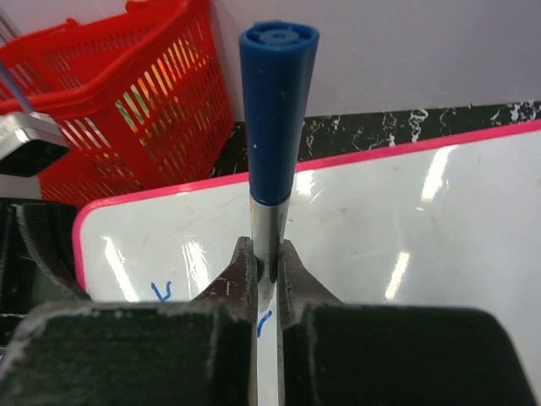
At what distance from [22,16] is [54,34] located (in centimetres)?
8.6

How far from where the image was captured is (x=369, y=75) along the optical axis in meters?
0.527

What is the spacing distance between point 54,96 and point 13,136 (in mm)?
122

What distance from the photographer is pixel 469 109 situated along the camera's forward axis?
0.508m

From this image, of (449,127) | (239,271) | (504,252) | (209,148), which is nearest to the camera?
(239,271)

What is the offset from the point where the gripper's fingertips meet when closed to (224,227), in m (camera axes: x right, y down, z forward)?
(-0.031, -0.006, 0.068)

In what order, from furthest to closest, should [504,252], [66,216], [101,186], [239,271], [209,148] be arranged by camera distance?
[209,148]
[101,186]
[66,216]
[504,252]
[239,271]

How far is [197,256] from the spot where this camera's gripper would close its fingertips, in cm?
8.8

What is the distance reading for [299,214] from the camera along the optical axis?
8.21 inches

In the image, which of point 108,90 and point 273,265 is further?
point 108,90

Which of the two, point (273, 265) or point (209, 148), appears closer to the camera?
point (273, 265)

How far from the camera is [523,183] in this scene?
178 mm

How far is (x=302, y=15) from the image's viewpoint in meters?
0.491

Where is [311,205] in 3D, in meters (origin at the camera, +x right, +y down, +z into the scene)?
(0.023, -0.001, 0.207)

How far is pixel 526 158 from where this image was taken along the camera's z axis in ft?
0.587

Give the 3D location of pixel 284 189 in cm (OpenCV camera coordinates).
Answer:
(0.2, -0.4, 7.8)

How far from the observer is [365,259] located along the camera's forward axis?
0.197 m

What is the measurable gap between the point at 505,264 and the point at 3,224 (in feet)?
1.008

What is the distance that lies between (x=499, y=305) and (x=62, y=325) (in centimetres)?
20.4

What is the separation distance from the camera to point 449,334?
3.2cm

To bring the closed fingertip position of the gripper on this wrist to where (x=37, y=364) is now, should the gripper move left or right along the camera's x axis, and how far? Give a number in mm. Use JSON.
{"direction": "left", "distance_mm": 20}

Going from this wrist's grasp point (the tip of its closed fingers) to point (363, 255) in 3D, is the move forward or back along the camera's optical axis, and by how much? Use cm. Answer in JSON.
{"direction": "forward", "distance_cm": 4.8}

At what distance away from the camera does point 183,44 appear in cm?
45.9

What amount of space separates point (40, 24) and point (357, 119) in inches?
24.86

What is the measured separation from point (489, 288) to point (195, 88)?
457mm

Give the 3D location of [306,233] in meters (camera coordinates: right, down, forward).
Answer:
(0.020, 0.017, 0.207)

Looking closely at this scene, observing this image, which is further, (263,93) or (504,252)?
(504,252)
